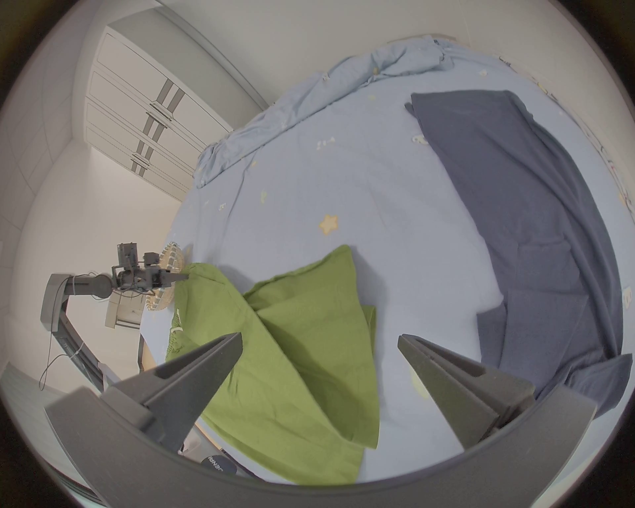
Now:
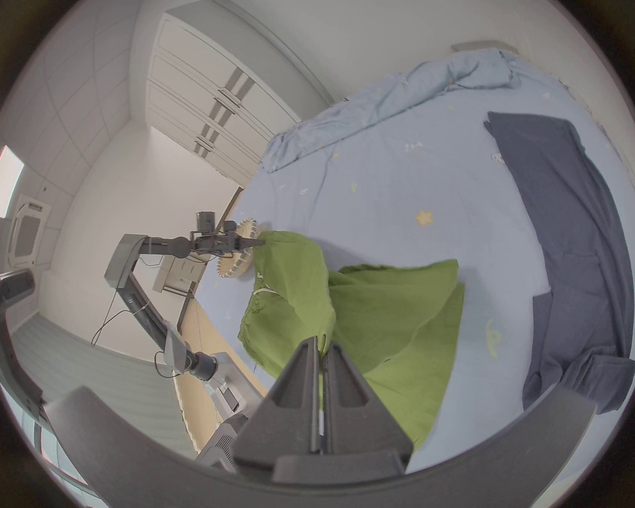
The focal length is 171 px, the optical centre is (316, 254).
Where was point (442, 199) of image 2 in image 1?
[350, 198]
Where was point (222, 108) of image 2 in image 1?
[155, 123]
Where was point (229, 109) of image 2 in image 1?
[161, 124]
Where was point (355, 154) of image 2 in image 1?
[270, 159]
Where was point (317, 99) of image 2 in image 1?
[252, 106]
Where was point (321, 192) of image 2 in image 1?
[235, 205]
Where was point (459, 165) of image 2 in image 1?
[373, 155]
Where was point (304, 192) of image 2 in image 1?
[222, 208]
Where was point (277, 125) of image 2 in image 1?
[210, 136]
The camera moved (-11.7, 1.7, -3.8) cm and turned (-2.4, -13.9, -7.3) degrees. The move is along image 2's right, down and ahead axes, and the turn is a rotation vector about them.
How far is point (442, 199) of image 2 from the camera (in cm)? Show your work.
In image 1: (350, 198)
Lens distortion: too large to triangulate
Depth by eye ≈ 28.0 cm
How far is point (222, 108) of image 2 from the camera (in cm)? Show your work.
In image 1: (155, 123)
Lens distortion: too large to triangulate
Depth by eye ≈ 109.6 cm
